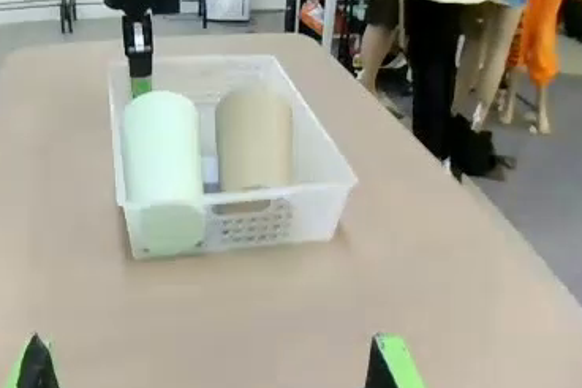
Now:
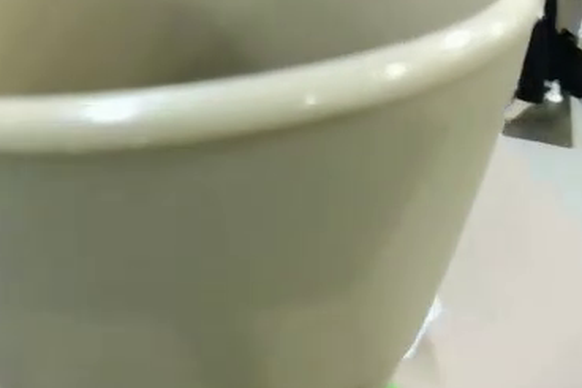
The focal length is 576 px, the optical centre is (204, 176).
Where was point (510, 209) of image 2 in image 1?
[407, 164]
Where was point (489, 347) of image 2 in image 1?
[396, 240]
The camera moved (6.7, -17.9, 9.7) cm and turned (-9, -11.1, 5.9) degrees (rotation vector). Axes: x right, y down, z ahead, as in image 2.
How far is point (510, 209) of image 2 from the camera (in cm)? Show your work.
Match in image 1: (407, 164)
Lens distortion: too large to triangulate
Depth ≈ 50.3 cm
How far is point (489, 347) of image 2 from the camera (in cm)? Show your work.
Match in image 1: (396, 240)
Lens distortion: too large to triangulate
Depth ≈ 40.2 cm
